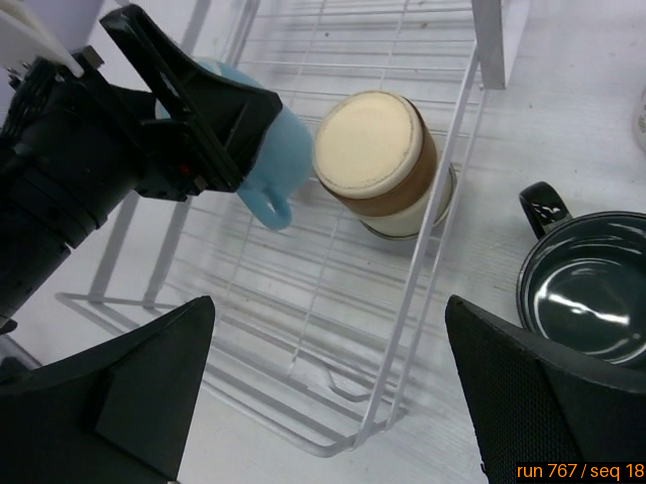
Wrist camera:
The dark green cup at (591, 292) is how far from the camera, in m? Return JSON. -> {"estimate_m": 0.260}
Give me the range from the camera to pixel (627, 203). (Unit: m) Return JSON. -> {"estimate_m": 0.271}
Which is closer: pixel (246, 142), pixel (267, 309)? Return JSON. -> {"estimate": "pixel (246, 142)"}
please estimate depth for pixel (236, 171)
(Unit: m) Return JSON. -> {"estimate_m": 0.223}
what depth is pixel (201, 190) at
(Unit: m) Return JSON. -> {"estimate_m": 0.229}
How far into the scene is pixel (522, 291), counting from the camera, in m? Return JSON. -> {"estimate_m": 0.211}
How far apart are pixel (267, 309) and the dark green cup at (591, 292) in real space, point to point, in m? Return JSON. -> {"estimate_m": 0.262}
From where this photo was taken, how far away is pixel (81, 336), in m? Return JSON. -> {"estimate_m": 0.485}
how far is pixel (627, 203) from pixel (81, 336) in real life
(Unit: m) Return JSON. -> {"estimate_m": 0.573}
